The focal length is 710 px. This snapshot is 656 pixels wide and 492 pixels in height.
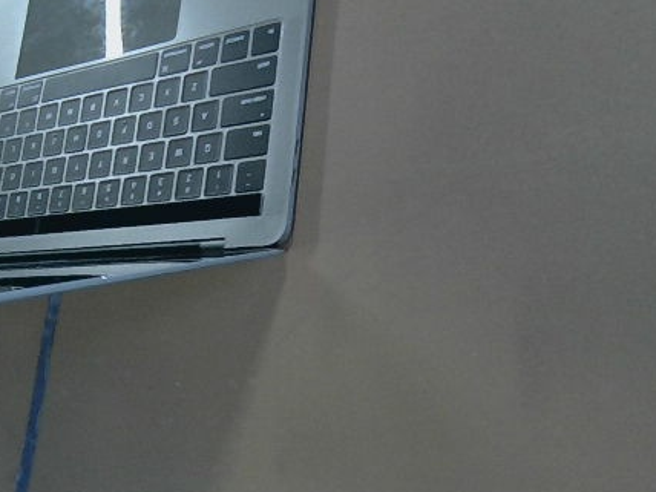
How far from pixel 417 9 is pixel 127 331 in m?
0.21

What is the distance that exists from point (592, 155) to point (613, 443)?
109 mm

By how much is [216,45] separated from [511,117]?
0.17 metres

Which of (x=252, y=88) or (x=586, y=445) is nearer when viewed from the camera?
(x=586, y=445)

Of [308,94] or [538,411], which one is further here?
[308,94]

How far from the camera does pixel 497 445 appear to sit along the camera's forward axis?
0.875 feet

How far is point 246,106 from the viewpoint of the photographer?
0.36 m

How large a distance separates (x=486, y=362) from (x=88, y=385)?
212 millimetres

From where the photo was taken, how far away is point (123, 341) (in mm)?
366

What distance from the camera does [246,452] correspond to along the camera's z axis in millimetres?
314

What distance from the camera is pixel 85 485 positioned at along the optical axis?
0.35m

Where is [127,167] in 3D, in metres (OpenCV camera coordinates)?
(-0.110, -0.043, 0.388)

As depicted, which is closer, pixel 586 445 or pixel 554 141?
pixel 586 445

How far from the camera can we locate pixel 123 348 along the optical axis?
36.4cm

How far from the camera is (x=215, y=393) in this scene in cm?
33.0

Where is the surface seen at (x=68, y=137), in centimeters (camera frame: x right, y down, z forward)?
(-15.5, -6.5, 41.9)

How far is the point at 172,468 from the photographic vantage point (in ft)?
1.08

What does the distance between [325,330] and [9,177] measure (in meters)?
0.25

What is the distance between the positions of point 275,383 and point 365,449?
0.05 m

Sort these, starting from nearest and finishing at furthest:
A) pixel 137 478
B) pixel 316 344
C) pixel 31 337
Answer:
pixel 316 344 → pixel 137 478 → pixel 31 337

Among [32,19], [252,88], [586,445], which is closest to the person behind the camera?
[586,445]

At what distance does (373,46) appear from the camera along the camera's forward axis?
0.34 meters

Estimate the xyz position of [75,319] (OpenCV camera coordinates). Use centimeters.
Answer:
(-14.0, 4.1, 38.6)
